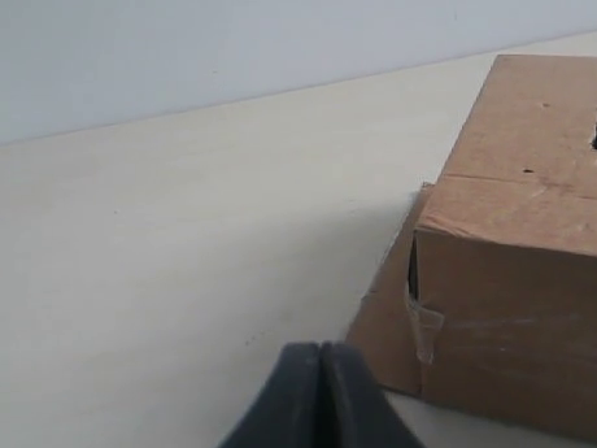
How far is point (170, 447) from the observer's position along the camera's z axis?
332 mm

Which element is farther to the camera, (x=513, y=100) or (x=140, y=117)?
(x=140, y=117)

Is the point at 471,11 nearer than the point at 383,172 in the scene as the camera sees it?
No

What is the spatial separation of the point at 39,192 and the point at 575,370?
1.545ft

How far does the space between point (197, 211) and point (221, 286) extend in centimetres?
10.0

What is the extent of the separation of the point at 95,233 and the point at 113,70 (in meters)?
0.210

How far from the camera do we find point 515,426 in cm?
30.8

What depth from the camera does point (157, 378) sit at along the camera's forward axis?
0.372 metres

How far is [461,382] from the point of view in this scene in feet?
0.996

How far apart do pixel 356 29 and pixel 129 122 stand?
25.4 centimetres

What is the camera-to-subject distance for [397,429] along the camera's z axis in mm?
86

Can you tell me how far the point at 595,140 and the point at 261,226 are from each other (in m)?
0.247

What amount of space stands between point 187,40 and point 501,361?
1.538ft

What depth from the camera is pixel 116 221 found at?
0.517 m

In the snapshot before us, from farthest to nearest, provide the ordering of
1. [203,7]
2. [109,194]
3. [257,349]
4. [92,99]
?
[92,99] > [203,7] > [109,194] > [257,349]

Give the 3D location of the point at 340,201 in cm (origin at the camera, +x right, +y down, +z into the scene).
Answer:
(3.2, -1.7, 48.7)

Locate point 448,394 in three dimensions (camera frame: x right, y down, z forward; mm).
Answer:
(73, 83, 312)

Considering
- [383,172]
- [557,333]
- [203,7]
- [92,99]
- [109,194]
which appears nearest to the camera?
[557,333]

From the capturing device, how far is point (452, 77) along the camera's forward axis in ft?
2.084

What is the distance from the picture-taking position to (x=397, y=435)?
0.084 m

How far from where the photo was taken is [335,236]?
45.2 centimetres

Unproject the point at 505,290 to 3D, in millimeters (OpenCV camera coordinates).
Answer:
(86, 27, 263)

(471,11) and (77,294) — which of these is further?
(471,11)
